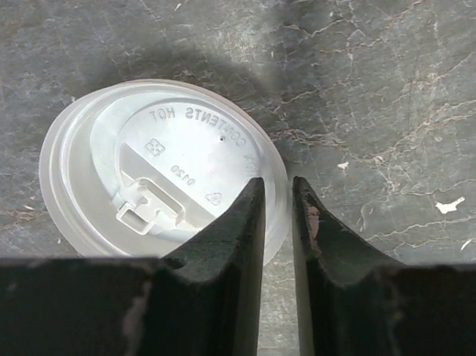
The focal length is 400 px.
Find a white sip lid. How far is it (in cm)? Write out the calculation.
Position in the image: (155, 150)
Edges: (39, 164), (285, 173)
Size in pixels = √((285 - 39)² + (173 - 164)²) = 246 px
Actual size ≈ 9.9 cm
Distance = focal length · actual size / size in pixels = 400 · 9.9 / 246 = 16.1 cm
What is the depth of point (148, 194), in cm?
16.0
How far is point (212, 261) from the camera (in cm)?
7.6
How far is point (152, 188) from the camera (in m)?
0.159
